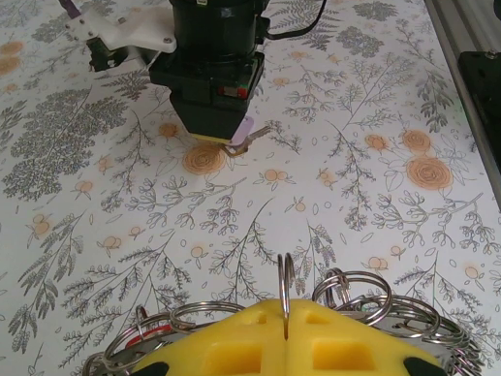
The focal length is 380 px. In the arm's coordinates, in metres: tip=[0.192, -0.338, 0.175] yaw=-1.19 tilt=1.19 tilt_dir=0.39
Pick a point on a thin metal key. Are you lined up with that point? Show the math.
Thin metal key: pixel (241, 149)
Where the gripper would land if lowered vertically: below the image
Gap right in the image: about -0.042 m
Gap up in the image: about 0.223 m
Image right, in the arm's axes = (cos(yaw), sin(yaw)) = (cos(-1.19), sin(-1.19)) = (0.372, -0.928)
Image up, in the arm's axes = (-sin(yaw), cos(yaw)) = (0.928, 0.372)
Move = gap right * image right + gap up * image up = -0.042 * (0.372, -0.928) + 0.223 * (0.928, 0.372) = (0.191, 0.122) m
New position = tip + move = (0.192, -0.338) + (0.191, 0.122) = (0.383, -0.216) m
Length of the move = sqrt(0.191^2 + 0.122^2) = 0.227 m
Lined up (within 0.02 m)? 0.227 >= 0.02, so no
